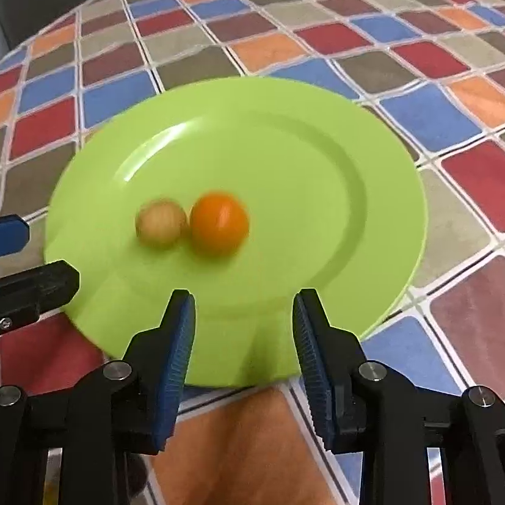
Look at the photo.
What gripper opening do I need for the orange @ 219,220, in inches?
1 inch
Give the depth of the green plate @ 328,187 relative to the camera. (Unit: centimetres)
22 centimetres
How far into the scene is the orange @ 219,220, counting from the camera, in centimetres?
18 centimetres
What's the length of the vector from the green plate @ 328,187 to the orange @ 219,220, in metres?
0.08 metres
